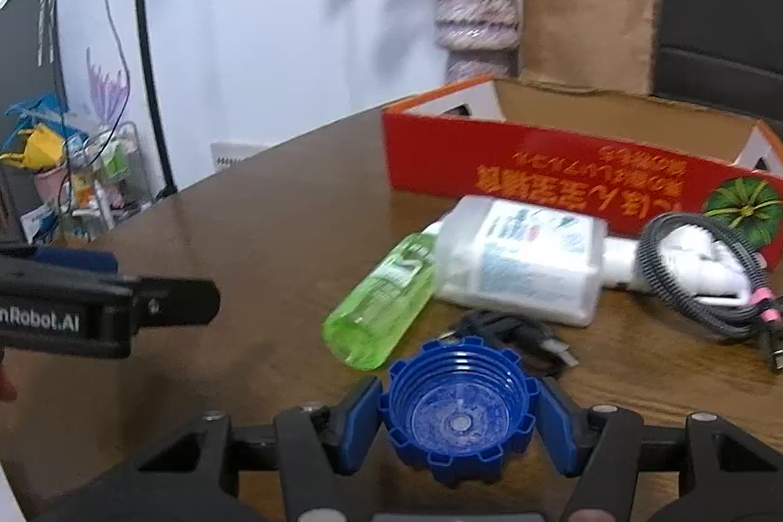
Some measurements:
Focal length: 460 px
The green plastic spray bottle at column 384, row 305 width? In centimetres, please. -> 3.2 cm
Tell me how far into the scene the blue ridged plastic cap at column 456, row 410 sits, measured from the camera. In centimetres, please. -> 13.7 cm
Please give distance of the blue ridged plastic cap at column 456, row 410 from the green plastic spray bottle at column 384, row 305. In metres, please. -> 0.080 m
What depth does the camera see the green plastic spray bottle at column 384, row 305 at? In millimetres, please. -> 204 mm
